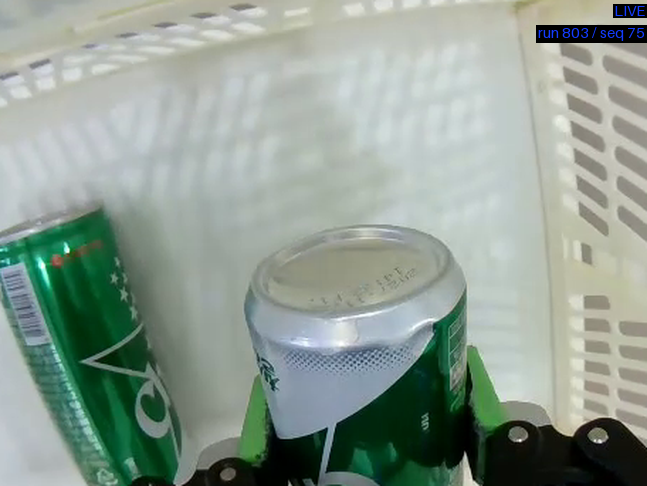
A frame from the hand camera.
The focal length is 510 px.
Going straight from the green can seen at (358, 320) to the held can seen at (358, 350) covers 0.6 cm.
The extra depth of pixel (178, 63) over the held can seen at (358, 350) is 9.9 cm.
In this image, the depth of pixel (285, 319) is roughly 10.3 cm.
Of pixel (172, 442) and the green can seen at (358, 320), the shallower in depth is the green can seen at (358, 320).
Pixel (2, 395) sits 21.6 cm from the camera.
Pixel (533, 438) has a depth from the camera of 9.6 cm.
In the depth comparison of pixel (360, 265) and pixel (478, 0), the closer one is pixel (360, 265).
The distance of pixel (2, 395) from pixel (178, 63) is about 18.2 cm.
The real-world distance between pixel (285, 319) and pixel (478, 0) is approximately 16.7 cm.
